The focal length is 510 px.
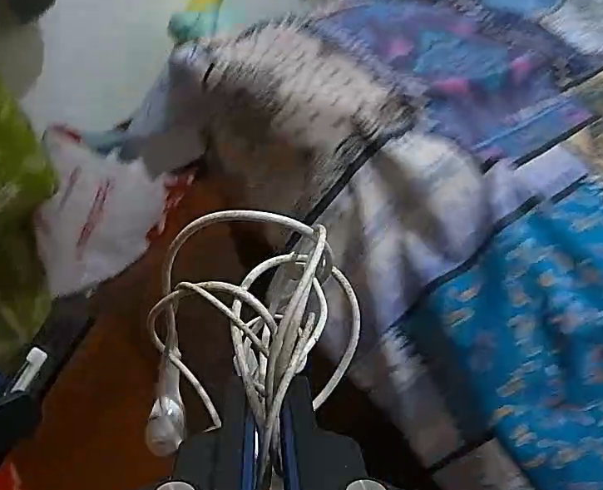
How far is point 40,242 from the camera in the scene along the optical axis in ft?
2.908

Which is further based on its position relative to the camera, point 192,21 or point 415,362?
point 192,21

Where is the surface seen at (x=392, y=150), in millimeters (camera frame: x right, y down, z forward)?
(69, -71, 379)

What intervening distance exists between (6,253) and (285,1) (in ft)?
2.982

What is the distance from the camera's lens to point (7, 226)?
0.620 meters

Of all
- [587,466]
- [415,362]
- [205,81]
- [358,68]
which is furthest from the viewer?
[205,81]

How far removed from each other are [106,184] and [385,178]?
639 mm

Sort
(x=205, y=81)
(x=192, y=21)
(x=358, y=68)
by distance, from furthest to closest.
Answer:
(x=192, y=21)
(x=205, y=81)
(x=358, y=68)

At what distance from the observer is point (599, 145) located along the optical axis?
1.321 ft

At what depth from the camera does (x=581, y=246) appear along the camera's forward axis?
0.332 meters

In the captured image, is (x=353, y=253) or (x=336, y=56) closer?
(x=353, y=253)

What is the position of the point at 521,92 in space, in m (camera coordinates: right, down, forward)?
(0.213, -0.146, 0.447)

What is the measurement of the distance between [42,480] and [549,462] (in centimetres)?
75.8

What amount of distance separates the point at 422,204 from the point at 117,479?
0.636 metres

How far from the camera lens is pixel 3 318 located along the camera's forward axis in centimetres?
78.8

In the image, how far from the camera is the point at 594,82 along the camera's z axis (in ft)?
1.529

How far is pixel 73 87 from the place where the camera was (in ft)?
3.337

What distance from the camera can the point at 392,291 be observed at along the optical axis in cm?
39.9

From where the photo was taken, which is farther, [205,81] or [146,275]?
[146,275]

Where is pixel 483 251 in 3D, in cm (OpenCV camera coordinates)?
(13.4, 0.4, 36.2)

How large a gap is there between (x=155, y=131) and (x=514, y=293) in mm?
441

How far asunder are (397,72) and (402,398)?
10.91 inches

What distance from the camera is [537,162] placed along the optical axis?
1.293ft
